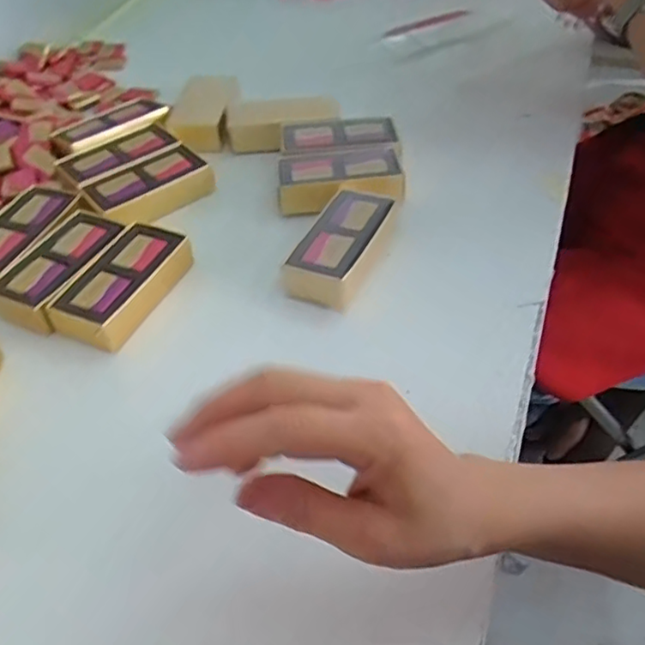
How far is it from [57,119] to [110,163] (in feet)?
0.386

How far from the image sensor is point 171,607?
1.130 feet

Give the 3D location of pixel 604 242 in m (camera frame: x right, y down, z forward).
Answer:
(0.380, -0.108, 0.839)

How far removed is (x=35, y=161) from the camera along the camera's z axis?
0.635m

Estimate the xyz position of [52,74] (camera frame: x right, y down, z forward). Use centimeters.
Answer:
(-34.1, -31.3, 78.6)

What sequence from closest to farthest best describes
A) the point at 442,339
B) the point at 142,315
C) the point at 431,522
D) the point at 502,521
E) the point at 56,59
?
the point at 431,522 → the point at 502,521 → the point at 142,315 → the point at 442,339 → the point at 56,59

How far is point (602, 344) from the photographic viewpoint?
29.08 inches

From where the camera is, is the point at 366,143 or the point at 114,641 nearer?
the point at 114,641

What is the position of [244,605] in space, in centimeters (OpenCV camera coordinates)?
(-4.4, 15.7, 34.6)

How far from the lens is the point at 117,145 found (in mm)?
627

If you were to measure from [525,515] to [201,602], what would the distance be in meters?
0.185

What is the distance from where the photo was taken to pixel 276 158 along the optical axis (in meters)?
0.600

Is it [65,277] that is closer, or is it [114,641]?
[114,641]

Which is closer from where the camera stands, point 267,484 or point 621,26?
point 267,484

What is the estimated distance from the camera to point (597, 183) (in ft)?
2.908

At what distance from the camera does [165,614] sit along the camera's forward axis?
0.342 meters

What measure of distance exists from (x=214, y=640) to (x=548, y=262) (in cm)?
38.5

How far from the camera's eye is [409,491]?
23.9 centimetres

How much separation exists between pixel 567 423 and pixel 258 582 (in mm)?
857

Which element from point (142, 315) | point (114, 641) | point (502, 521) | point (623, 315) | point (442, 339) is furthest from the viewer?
point (623, 315)

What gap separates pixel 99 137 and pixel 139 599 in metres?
0.461

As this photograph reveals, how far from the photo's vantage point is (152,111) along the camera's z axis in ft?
2.175

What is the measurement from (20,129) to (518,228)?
1.707ft
